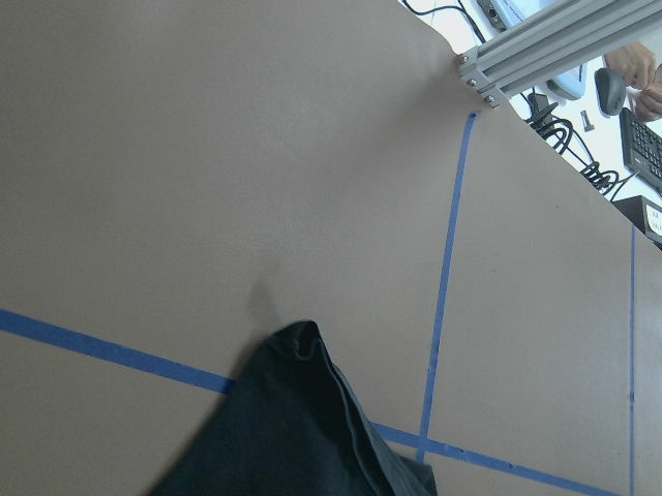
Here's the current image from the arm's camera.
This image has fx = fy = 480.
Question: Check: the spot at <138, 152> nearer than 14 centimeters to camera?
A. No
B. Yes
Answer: A

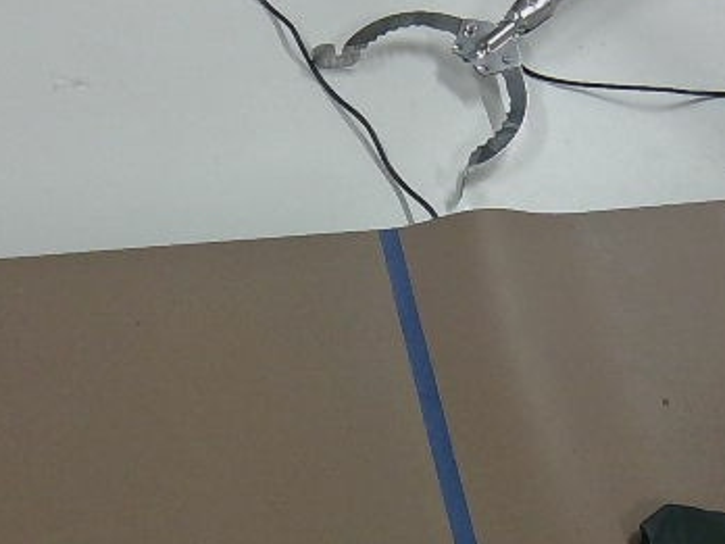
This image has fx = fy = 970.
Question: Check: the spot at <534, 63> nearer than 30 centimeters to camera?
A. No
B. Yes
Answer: A

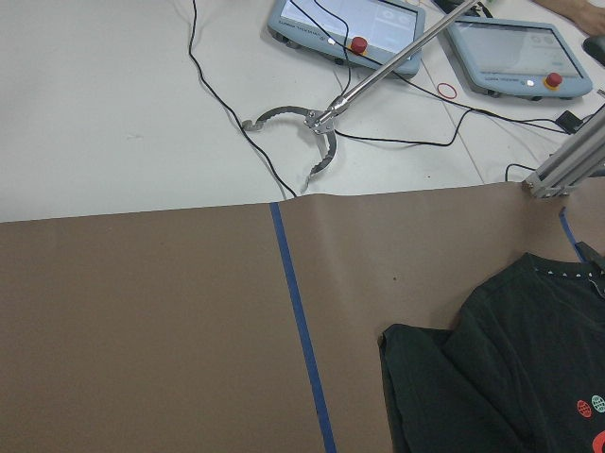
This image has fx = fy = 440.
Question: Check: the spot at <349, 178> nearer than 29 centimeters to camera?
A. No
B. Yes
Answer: A

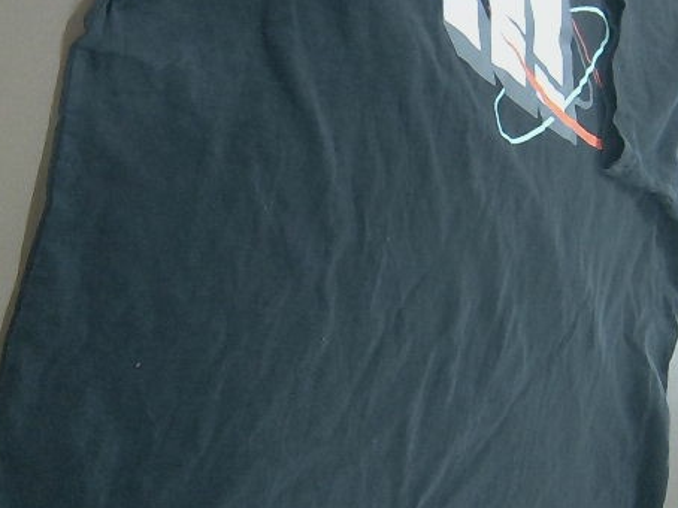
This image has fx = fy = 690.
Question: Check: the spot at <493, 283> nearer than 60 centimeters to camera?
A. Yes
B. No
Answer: A

